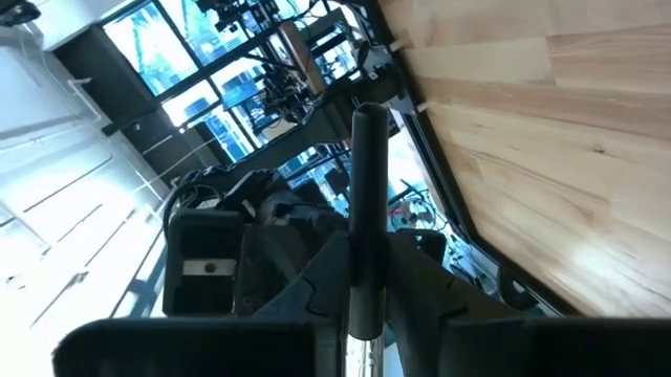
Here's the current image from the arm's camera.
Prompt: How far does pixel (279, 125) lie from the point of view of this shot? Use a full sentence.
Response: From the look of it, pixel (279, 125) is 255 centimetres from the camera.

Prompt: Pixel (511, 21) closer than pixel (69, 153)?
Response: yep

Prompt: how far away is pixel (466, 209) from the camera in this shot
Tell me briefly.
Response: The z-distance from the camera to pixel (466, 209) is 67 centimetres.

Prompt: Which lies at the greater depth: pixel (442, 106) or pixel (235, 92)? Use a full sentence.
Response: Of the two, pixel (442, 106) and pixel (235, 92), the farther is pixel (235, 92).

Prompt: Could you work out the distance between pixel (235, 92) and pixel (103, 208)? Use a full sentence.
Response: In the real scene, pixel (235, 92) and pixel (103, 208) are separated by 178 centimetres, point to point.

